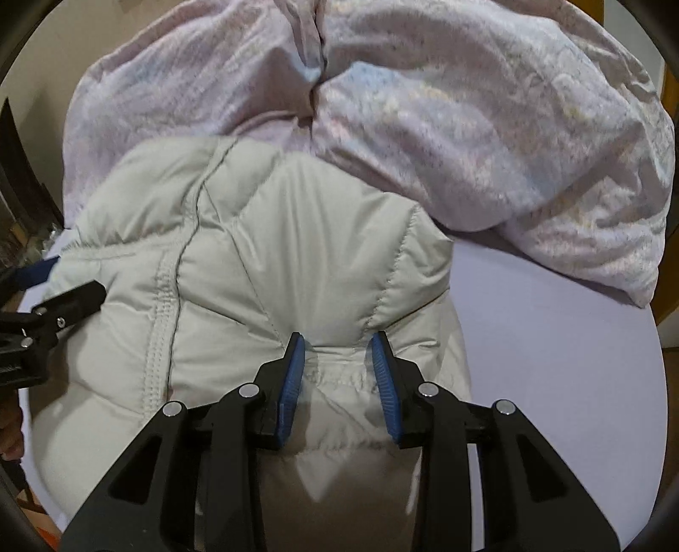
Prompt: Need the closer of the spot at (357, 199) and the spot at (236, 393) to the camera.
A: the spot at (357, 199)
B: the spot at (236, 393)
Response: B

Prompt: Identify whichever of the spot at (175, 267) and the spot at (323, 119) lies farther from the camera.
A: the spot at (323, 119)
B: the spot at (175, 267)
Response: A

Prompt: Work out how far the spot at (177, 239) is from the camera's viewpoint.
A: 10.8 centimetres
B: 23.3 centimetres
Response: A

Prompt: Tell me the distance between the spot at (357, 199) and the spot at (177, 239).
A: 12.9 centimetres
B: 6.1 centimetres
C: 8.9 centimetres
Response: C

Prompt: Estimate the camera's range to the spot at (155, 292).
A: 43.6 centimetres
B: 4.5 centimetres
C: 20.4 centimetres
D: 9.5 centimetres
Response: D

Prompt: Camera-to-spot at (170, 304) range?
A: 9.5 centimetres
B: 14.0 centimetres
Response: A

Prompt: Estimate the true distance between the spot at (155, 292) and the spot at (323, 119).
A: 88.6 centimetres
B: 55.5 centimetres
C: 21.8 centimetres
D: 34.8 centimetres
Response: C

